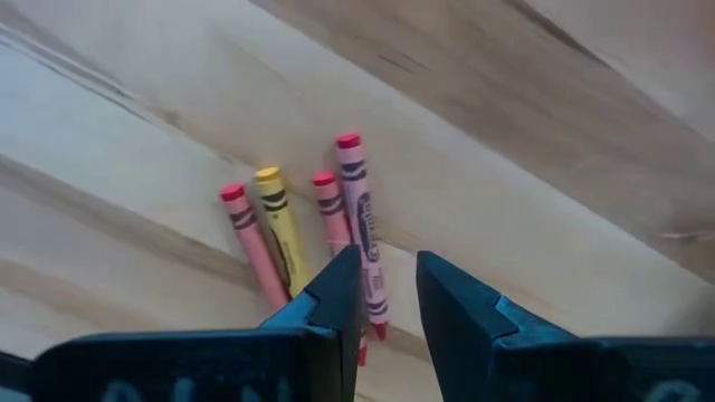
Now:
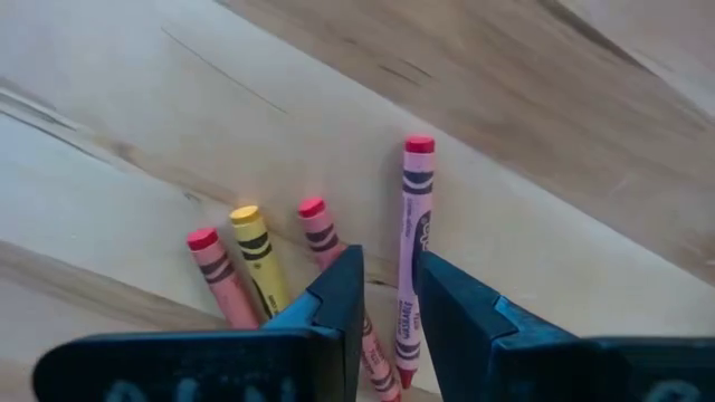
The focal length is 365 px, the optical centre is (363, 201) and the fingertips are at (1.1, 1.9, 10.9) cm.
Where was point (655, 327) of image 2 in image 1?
[623, 302]
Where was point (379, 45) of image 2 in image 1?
[381, 40]
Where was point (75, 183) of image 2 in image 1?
[134, 144]
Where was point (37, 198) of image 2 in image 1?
[104, 154]
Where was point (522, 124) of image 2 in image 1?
[499, 109]
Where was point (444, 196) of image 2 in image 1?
[432, 168]
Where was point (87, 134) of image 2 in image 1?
[145, 105]
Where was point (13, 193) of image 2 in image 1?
[87, 150]
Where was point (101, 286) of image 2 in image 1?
[149, 229]
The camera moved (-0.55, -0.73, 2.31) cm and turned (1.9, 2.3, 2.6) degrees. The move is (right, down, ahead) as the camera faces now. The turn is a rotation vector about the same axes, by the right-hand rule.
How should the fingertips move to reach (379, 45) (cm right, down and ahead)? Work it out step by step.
Same point in image 1: (381, 40)
Lens distortion: small
Without the rotation = (381, 40) rotated by (-1.9, -2.3, -2.6) degrees = (359, 54)
Parallax in x = 359 - 379 = -20 px
Pixels from centre = 359 - 363 = -4 px
Depth = (focal length * move right - pixels from centre * move ahead) / parallax = (365 * (-0.55) - (-4) * 2.31) / (-20) = (-200.75 - (-9.24)) / (-20) = -191.51 / (-20) = 9.6 cm
Right of the camera = (x - centre x) * depth / focal length = (379 - 363) * 9.6 / 365 = 0.4 cm
Down from the camera = (y - centre y) * depth / focal length = (45 - 201) * 9.6 / 365 = -4.1 cm
From the fingertips = (right, down, depth) - fingertips = (0.4, -4.1, 9.6) - (1.1, 1.9, 10.9) = (-0.7, -6.0, -1.3) cm
Is that point where the fingertips would close? no
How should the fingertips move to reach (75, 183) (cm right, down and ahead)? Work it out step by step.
Same point in image 1: (134, 144)
Lens distortion: small
Without the rotation = (134, 144) rotated by (-1.9, -2.3, -2.6) degrees = (112, 166)
Parallax in x = 112 - 75 = 37 px
Pixels from centre = 112 - 363 = -251 px
Depth = (focal length * move right - pixels from centre * move ahead) / parallax = (365 * (-0.55) - (-251) * 2.31) / 37 = (-200.75 - (-579.81)) / 37 = 379.06 / 37 = 10.2 cm
Right of the camera ≈ -8.2 cm
Down from the camera ≈ -0.5 cm
From the fingertips = (right, down, depth) - fingertips = (-8.2, -0.5, 10.2) - (1.1, 1.9, 10.9) = (-9.3, -2.4, -0.7) cm
Is that point where the fingertips would close? no
